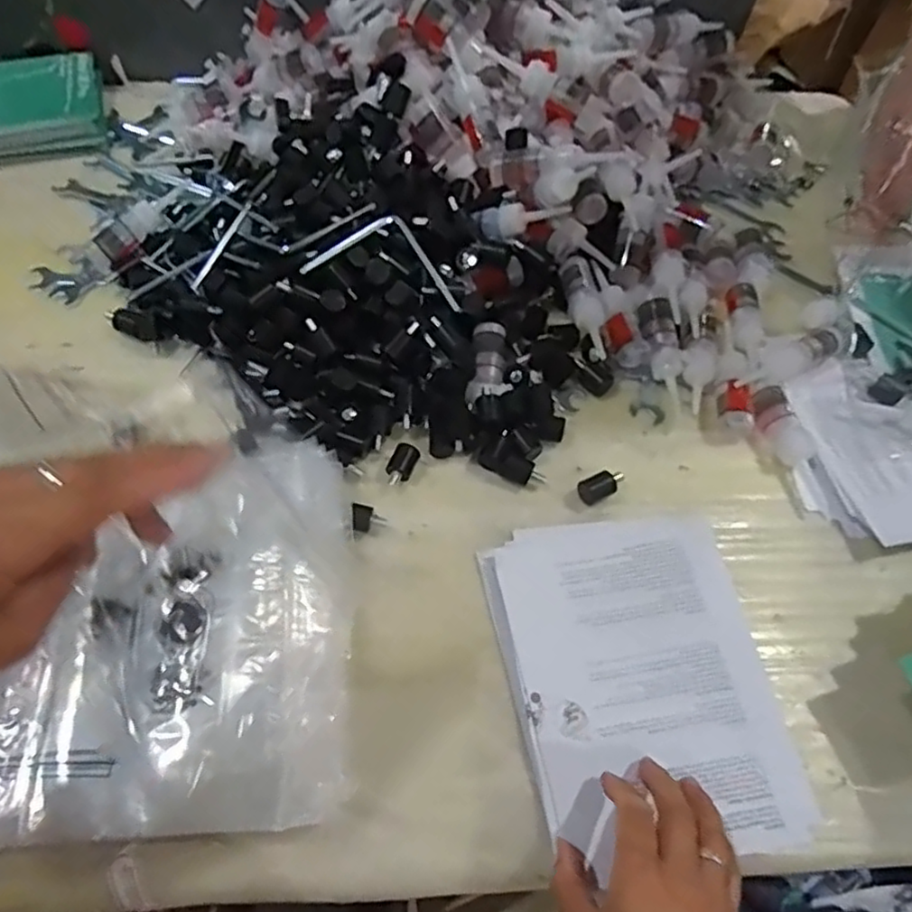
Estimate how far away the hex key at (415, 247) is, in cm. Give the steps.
Edge pixels: (299, 269), (460, 308)
True size ≈ 12.9 cm
Size in pixels = √((460 − 299)² + (308 − 269)²) = 166 px
Focal length ≈ 670 px
Depth = focal length × true size / size in pixels = 670 × 12.9 / 166 = 52.1 cm
